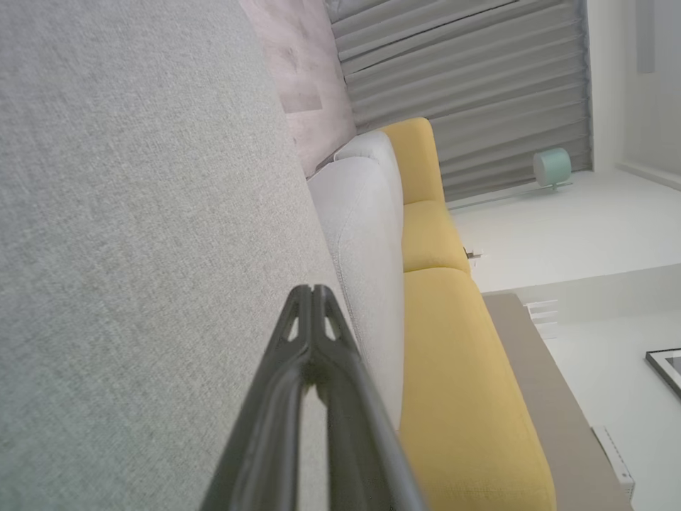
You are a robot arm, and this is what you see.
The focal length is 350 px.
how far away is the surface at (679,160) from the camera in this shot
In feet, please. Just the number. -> 8.9
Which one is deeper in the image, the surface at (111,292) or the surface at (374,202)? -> surface at (374,202)
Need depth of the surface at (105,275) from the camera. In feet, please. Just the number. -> 0.4
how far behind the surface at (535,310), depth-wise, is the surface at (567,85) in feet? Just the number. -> 4.4
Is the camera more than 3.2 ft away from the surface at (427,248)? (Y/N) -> Y
